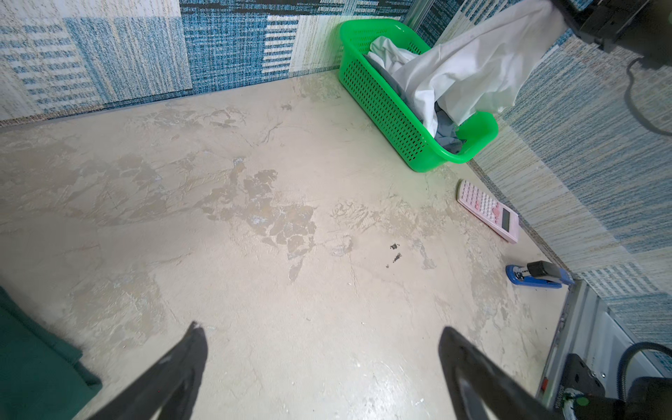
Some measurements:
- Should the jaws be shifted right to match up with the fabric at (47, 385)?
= No
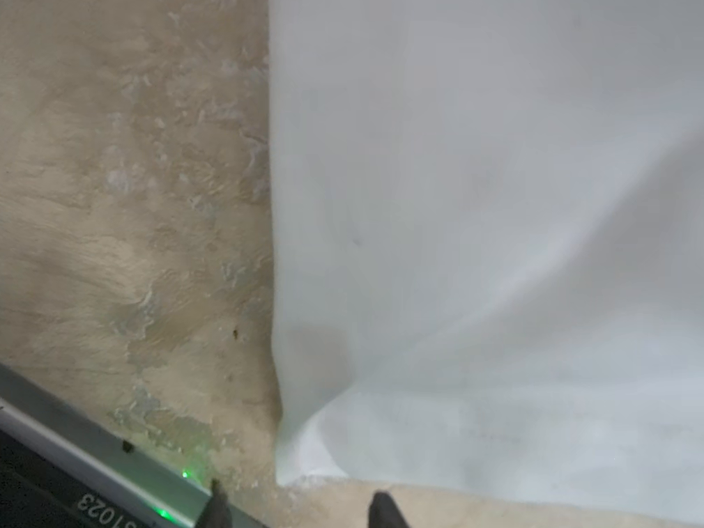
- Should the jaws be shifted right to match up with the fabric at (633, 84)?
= Yes
